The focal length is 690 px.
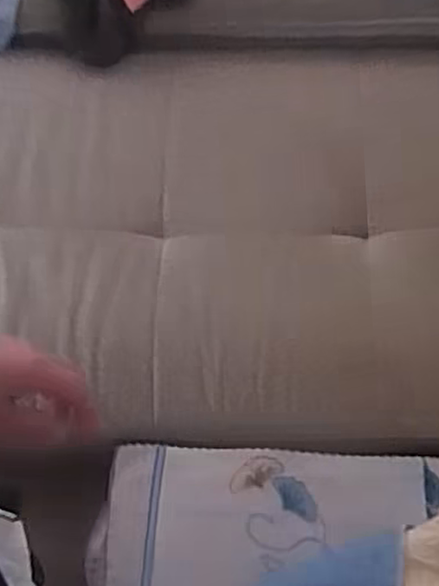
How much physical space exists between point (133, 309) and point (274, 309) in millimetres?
220

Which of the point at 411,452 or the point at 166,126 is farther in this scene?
the point at 166,126

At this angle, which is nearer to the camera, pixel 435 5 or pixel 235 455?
pixel 235 455

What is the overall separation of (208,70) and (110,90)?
0.584 ft

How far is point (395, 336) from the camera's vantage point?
1065 mm

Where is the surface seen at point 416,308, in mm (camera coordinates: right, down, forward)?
(307, 25, 1077)

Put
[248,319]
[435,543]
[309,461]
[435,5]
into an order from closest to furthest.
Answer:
[435,543] → [309,461] → [248,319] → [435,5]

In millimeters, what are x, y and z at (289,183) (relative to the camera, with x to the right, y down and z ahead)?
(108, -167, 1072)

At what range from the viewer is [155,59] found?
1264 mm

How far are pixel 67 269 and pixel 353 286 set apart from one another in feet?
1.505

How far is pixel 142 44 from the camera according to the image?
4.155 feet

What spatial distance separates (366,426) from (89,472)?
46.2 cm

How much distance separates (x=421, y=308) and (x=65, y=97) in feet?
2.340

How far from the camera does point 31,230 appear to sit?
3.667 feet

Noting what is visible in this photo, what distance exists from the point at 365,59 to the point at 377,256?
0.412m

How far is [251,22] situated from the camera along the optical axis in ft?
4.101

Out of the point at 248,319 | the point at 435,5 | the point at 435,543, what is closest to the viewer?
the point at 435,543

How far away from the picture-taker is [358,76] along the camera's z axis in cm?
120.7

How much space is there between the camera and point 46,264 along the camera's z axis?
3.696 feet

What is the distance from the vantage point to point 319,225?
108.2cm

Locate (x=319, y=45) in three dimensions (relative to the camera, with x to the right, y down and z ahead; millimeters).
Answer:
(184, -449, 1291)

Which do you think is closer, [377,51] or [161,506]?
[161,506]

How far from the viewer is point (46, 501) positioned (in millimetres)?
1129
